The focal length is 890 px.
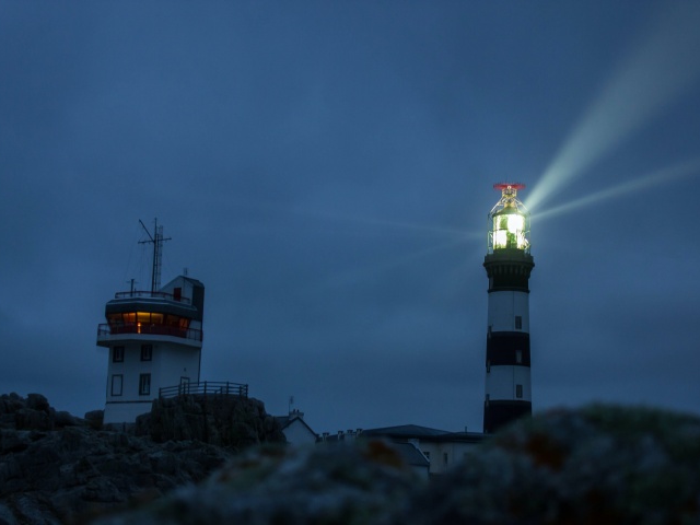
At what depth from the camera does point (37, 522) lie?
48.7 metres

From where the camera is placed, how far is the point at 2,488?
52770mm

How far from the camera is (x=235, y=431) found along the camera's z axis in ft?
213

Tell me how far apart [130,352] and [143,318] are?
3.10 meters

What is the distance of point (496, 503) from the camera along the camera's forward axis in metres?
5.16

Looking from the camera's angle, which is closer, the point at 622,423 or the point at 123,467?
the point at 622,423

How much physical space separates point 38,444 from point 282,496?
180 ft

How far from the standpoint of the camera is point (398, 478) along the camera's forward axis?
5.63m

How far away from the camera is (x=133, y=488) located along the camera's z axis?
167 ft

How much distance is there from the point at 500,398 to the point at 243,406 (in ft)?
62.2

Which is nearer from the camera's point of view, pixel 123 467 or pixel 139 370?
pixel 123 467

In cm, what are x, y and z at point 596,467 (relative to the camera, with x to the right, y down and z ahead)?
(142, 118, 511)

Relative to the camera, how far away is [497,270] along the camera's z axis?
223ft

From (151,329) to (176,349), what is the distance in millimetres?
3079

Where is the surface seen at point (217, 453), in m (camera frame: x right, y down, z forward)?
(-8.72, 12.53, 58.68)

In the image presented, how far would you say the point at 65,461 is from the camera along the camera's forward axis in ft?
177

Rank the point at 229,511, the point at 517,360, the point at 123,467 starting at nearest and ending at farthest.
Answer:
the point at 229,511, the point at 123,467, the point at 517,360

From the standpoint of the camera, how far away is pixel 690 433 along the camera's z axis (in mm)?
5094

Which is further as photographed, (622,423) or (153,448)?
(153,448)

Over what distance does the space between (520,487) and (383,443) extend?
114 centimetres

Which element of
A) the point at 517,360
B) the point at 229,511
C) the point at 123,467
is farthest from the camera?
the point at 517,360

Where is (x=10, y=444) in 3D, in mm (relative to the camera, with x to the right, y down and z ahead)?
(-21508, 11538, 56819)

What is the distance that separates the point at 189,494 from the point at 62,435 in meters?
54.7
